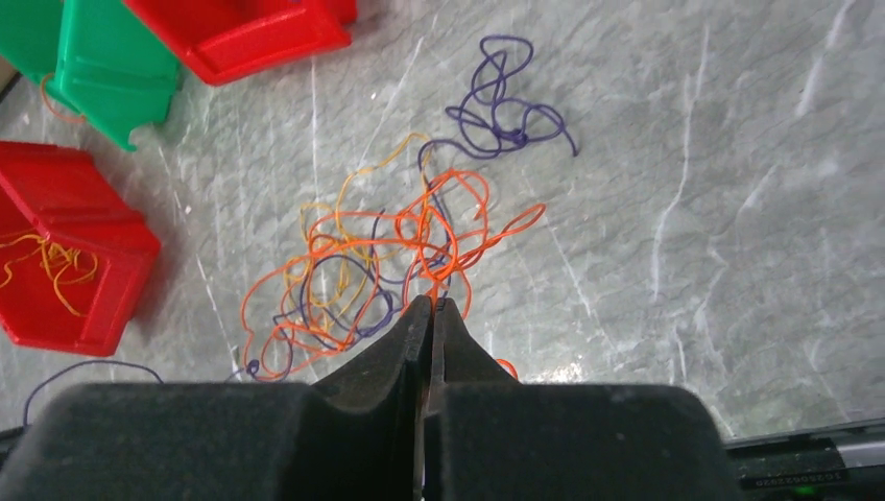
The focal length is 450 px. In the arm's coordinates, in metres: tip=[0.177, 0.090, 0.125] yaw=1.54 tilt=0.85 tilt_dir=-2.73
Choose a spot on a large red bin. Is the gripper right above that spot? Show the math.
Large red bin: at (232, 37)
Spot straight below the gripper: (535, 257)
Offset right in the picture: about -0.175 m
Offset up in the picture: about 0.131 m
Picture right, in the arm's axes = (cos(yaw), sin(yaw)) = (cos(1.54), sin(1.54)) = (0.031, 1.000)
Picture up, in the arm's axes = (-sin(yaw), cos(yaw)) = (-1.000, 0.031)
Move = offset right * picture right + offset up * picture up = -0.175 * (0.031, 1.000) + 0.131 * (-1.000, 0.031) = (-0.136, -0.171) m
New position = tip + move = (0.177, 0.090) + (-0.136, -0.171) = (0.041, -0.081) m
Distance to move = sqrt((-0.136)^2 + (-0.171)^2) = 0.218 m
Lined up (within 0.02 m)? 0.218 >= 0.02, so no
